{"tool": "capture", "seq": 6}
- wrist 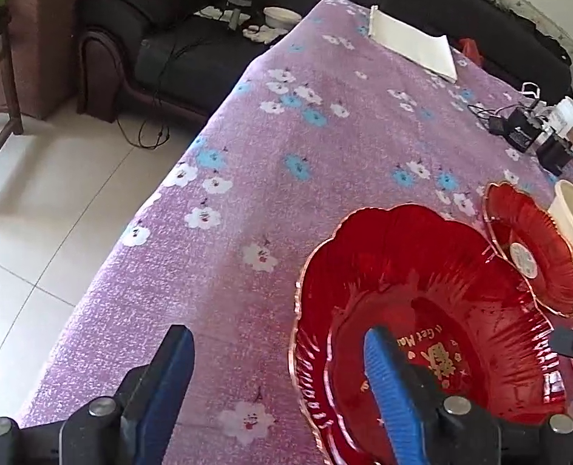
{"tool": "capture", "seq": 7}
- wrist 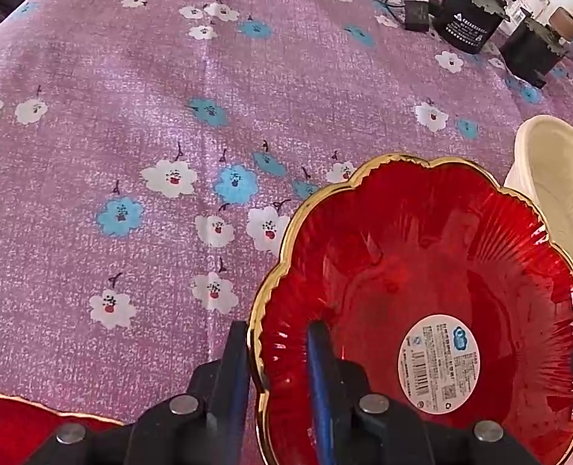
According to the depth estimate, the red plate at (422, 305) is 0.154m from the camera.
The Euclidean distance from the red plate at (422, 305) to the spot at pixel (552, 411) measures 0.090m.
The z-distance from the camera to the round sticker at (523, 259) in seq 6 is 0.335m.
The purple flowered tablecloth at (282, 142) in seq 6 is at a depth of 0.290m.
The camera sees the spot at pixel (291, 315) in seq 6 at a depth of 0.207m.
